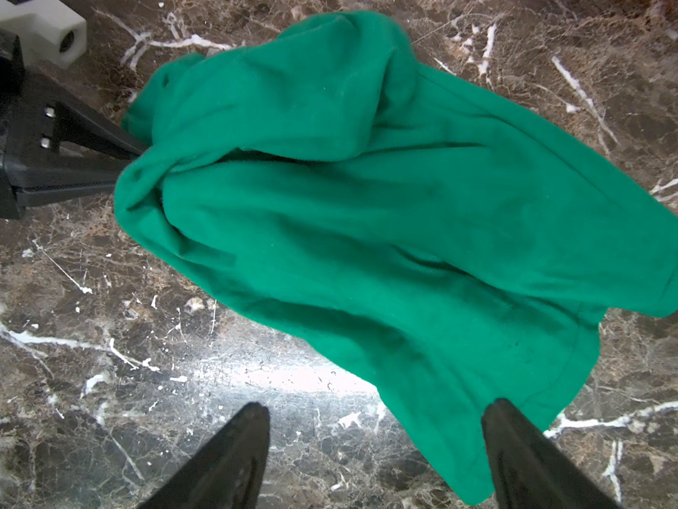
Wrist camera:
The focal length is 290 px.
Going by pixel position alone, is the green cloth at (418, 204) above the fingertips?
Yes.
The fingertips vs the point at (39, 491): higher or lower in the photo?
Higher.
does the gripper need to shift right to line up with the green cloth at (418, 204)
Yes.
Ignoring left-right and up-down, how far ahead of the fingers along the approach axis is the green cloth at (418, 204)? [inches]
About 6.1 in.
